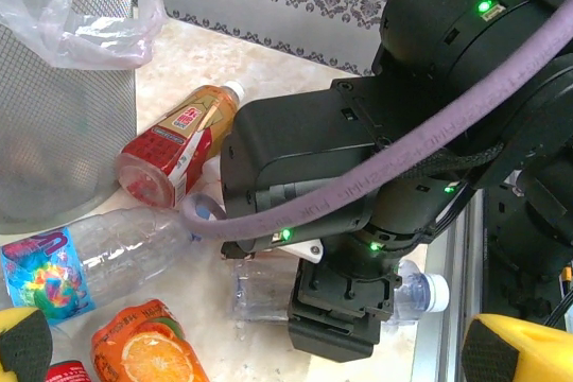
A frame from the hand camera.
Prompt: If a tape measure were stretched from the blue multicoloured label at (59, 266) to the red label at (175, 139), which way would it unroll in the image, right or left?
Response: right

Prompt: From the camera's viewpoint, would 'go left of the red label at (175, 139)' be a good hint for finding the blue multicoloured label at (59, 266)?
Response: yes

